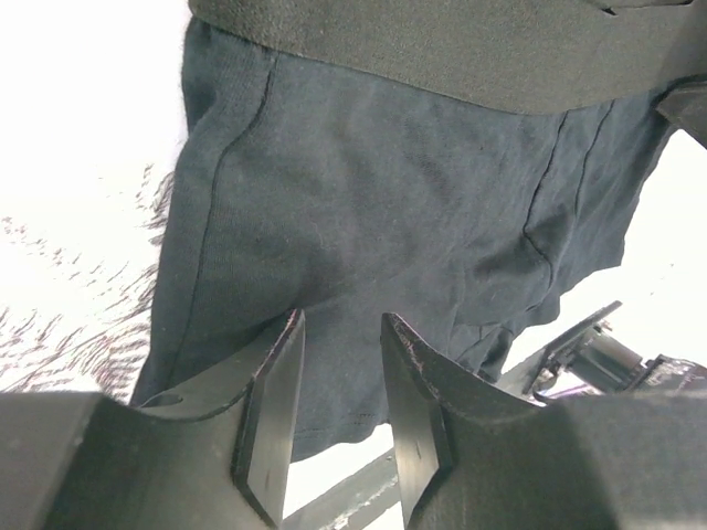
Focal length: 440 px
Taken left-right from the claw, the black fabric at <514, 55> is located 2.2 in to the right.
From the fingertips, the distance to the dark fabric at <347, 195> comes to 1.7 in.
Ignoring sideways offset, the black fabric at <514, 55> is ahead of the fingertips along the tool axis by 2.5 in.
